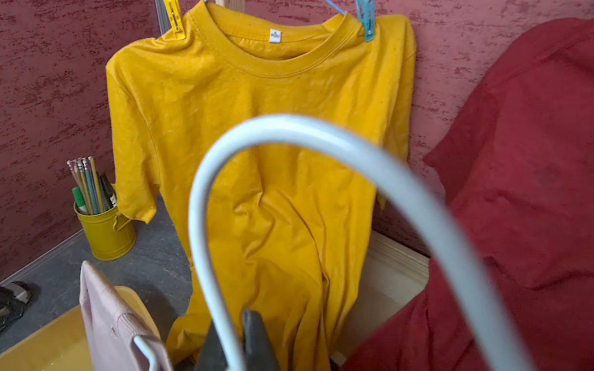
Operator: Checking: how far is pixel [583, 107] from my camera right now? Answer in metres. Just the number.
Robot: 0.334
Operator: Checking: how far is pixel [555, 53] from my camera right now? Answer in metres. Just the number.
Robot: 0.343
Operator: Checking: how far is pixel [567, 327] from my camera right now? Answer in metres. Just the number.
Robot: 0.368
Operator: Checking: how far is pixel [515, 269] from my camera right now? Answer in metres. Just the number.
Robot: 0.383
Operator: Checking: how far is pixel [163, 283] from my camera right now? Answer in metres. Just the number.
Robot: 0.595
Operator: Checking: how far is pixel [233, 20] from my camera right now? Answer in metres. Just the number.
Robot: 0.369
